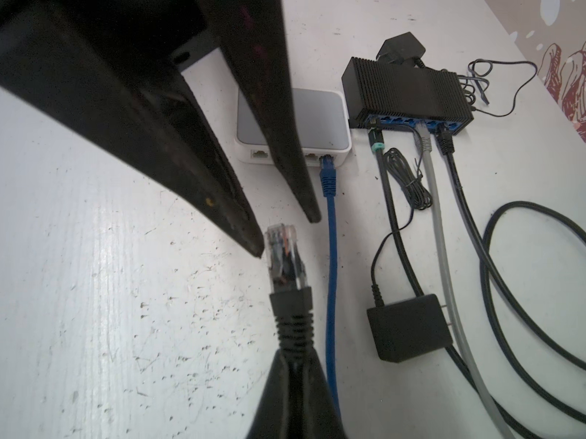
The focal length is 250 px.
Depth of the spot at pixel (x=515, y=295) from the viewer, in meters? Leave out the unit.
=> 0.237
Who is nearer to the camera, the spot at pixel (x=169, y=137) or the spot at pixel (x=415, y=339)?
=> spot at pixel (x=169, y=137)
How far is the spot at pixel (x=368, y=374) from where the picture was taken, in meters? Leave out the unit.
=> 0.183
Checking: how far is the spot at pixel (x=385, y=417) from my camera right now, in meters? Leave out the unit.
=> 0.175
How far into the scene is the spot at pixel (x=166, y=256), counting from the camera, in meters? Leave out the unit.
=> 0.180
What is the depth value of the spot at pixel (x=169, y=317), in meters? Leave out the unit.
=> 0.167
